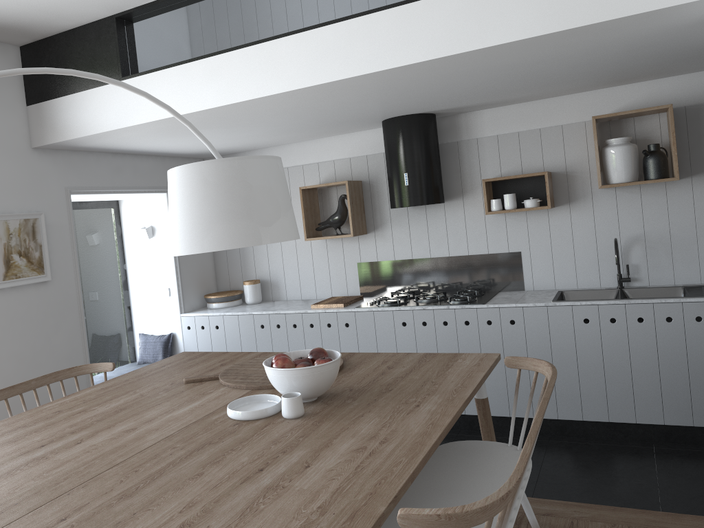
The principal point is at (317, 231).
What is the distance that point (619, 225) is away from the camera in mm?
4271

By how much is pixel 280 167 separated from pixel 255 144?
10.7 feet

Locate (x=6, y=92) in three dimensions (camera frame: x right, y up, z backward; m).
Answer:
(-2.06, 0.92, -4.02)

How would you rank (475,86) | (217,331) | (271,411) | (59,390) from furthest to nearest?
(217,331), (59,390), (475,86), (271,411)

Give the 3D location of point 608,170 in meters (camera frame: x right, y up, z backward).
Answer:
(1.95, 0.41, -4.06)

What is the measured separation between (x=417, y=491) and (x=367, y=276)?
3041mm

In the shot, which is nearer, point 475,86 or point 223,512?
point 223,512

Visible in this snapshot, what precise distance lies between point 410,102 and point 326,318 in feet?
5.83

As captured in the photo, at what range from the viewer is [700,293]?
12.2 ft

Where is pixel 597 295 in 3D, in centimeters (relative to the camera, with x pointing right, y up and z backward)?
(196, -45, -425)

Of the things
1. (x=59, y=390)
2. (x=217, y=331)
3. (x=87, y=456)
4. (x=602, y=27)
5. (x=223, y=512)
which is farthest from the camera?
(x=217, y=331)

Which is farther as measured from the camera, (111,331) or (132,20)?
(111,331)

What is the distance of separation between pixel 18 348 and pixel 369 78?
282 cm

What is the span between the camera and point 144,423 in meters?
2.34

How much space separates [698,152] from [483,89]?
1.56 m

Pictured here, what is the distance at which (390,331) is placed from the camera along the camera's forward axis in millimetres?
4481

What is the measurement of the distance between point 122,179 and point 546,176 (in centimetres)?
323

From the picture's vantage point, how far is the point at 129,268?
5.62 meters

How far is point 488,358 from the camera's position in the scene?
274 cm

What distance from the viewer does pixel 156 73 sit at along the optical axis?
11.9 ft

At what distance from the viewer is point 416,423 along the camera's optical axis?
6.63ft

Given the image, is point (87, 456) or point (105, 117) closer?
point (87, 456)

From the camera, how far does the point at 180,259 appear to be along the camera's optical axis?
5.43 meters
